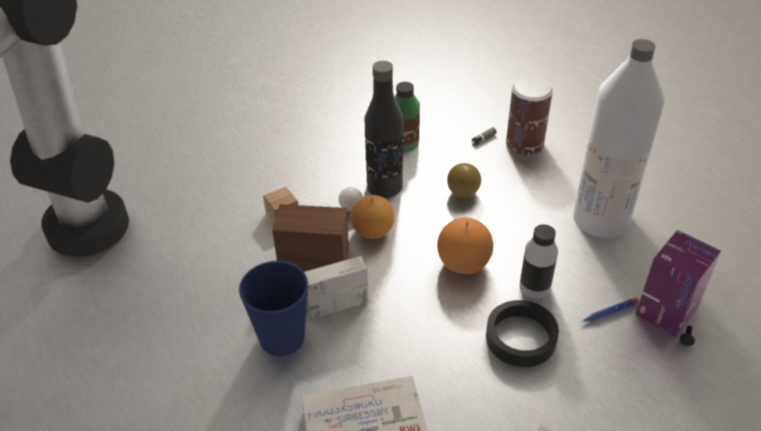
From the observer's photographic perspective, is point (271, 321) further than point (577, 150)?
No

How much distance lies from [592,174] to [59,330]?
78.5cm

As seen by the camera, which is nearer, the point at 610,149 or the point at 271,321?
the point at 271,321

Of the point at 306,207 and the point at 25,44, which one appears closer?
the point at 25,44

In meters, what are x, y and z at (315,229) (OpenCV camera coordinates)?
(-0.092, 0.020, 1.123)

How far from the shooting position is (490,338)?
105.8 cm

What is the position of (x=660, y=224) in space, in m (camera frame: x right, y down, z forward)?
(0.434, 0.013, 1.238)

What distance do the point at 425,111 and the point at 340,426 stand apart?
2.241ft

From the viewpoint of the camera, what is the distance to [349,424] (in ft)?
3.12

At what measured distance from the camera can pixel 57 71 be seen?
104.6 cm

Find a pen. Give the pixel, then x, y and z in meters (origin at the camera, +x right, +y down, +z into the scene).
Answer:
(611, 309), at (0.320, 0.130, 1.105)

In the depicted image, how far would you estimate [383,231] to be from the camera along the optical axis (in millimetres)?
1195

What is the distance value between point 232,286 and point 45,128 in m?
0.33

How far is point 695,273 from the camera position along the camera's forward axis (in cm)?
100.8

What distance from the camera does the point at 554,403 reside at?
3.310 feet

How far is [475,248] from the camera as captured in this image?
3.670ft

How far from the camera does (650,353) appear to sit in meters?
1.06

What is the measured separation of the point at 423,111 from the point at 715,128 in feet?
1.70
